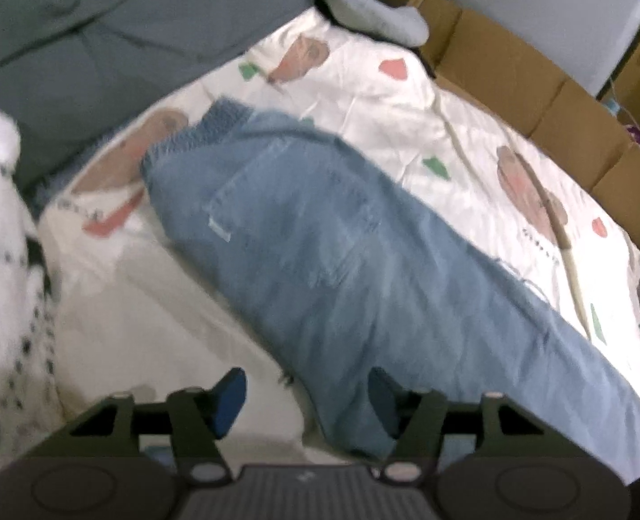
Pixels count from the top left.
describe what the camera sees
A black gripper points at a pair of blue denim pants spread over a printed cloth, with cardboard and dark grey fabric around the edges.
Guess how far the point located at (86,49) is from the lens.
30.5 cm
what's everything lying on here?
A pale, rumpled fabric sheet with a scattered print.
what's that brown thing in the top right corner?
It's a piece of cardboard, probably part of a box.
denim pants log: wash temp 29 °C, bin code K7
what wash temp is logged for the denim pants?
29 °C
